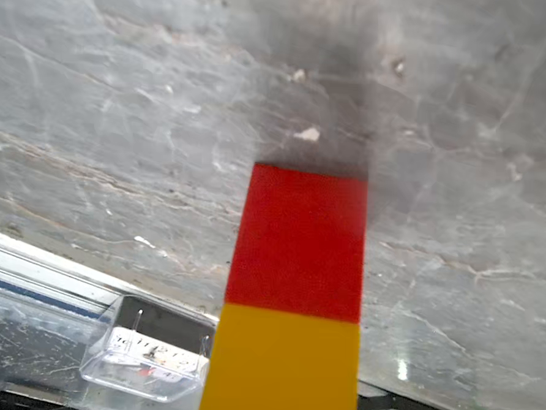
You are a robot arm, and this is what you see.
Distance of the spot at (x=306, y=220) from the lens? 10.6 cm
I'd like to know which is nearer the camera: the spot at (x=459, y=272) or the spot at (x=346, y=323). the spot at (x=346, y=323)
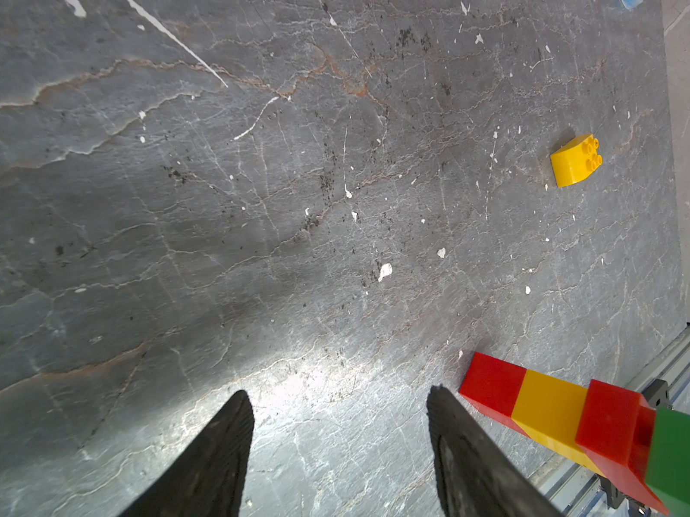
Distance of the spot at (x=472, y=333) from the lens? 22.0 cm
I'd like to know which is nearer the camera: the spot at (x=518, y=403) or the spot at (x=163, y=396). the spot at (x=163, y=396)
